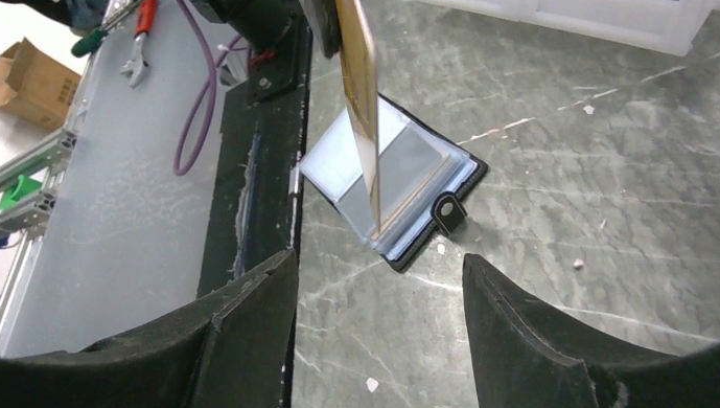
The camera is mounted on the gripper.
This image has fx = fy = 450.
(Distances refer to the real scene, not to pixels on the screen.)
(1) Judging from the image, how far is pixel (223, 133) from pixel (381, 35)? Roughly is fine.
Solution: Just about 22 centimeters.
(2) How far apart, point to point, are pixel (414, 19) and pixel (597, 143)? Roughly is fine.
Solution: That's roughly 23 centimeters.
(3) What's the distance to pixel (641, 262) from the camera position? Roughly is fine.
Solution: 25 centimeters.
